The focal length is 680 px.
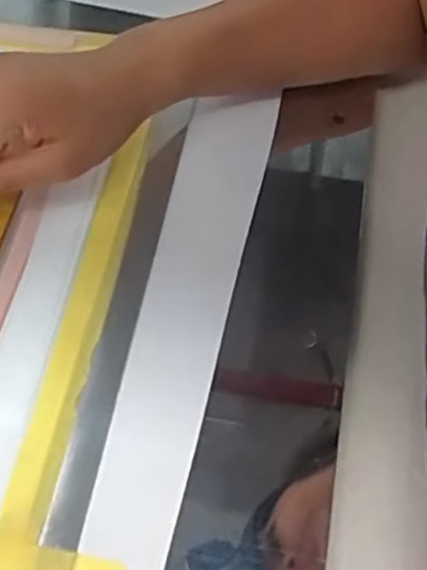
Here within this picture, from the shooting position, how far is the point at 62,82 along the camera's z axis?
344 millimetres

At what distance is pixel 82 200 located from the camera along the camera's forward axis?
42.0cm

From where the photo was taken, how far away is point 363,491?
351mm

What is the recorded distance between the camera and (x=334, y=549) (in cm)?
33.9

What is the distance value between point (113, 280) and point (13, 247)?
0.202 ft

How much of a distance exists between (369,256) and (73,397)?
0.197 metres

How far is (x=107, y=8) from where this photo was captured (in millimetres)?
501

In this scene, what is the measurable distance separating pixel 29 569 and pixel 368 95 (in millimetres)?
367

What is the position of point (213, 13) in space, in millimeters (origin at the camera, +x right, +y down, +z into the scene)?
(0, -165, 403)

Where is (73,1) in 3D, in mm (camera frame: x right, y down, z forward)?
(-107, -217, 507)

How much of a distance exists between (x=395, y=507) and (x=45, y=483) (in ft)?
0.580

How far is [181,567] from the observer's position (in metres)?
0.332

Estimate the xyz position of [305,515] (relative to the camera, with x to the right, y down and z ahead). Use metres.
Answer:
(0.081, 0.202, 0.613)

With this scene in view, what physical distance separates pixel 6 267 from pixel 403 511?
0.825ft

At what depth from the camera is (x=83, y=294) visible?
392 mm

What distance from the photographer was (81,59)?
0.368 metres

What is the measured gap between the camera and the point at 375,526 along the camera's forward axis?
34.3 cm
